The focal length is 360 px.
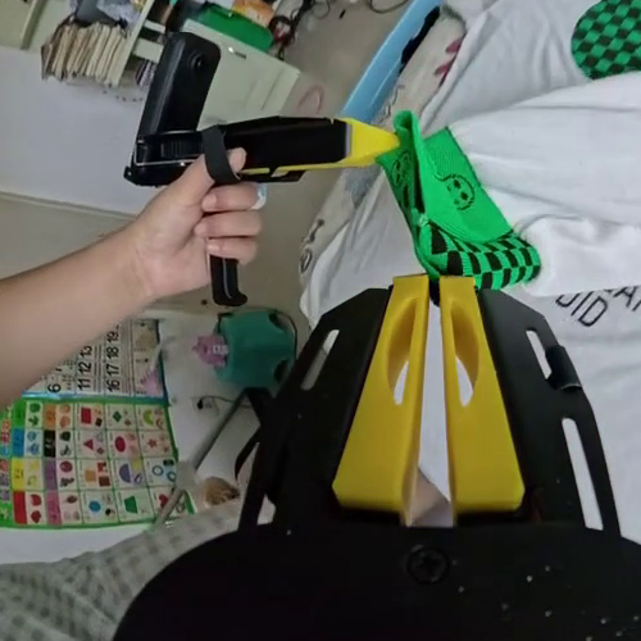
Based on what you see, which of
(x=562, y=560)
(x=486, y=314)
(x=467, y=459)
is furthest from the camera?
(x=486, y=314)

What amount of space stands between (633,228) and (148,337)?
1.511 metres

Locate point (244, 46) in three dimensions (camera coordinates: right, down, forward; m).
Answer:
(-0.410, -1.133, 1.304)

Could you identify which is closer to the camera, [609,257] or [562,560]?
[562,560]

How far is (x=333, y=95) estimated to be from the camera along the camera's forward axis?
47.62 inches

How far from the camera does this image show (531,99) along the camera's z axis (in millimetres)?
215

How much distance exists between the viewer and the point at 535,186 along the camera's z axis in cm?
22.2

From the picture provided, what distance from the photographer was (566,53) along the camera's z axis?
19.7 cm

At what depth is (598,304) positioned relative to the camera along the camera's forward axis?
19.2cm

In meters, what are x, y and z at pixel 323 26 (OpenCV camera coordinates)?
(-0.082, -1.317, 1.338)

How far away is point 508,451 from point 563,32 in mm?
344

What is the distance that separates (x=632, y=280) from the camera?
6.77 inches

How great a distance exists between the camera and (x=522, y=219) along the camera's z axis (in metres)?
0.233

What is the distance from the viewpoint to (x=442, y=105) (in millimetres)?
303

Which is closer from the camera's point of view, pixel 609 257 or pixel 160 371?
pixel 609 257

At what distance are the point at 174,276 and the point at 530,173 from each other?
0.887 feet

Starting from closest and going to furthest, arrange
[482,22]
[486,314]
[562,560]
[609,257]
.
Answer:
[562,560]
[486,314]
[609,257]
[482,22]

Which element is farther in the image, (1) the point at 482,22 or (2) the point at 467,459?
(1) the point at 482,22

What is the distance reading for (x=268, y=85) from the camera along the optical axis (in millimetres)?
1444

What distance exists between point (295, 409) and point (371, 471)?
23mm

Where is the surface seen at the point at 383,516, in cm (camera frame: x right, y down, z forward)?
(1.0, 3.6, 6.1)

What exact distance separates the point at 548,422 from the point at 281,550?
5.6 centimetres

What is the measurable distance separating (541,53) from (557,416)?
32.3 cm
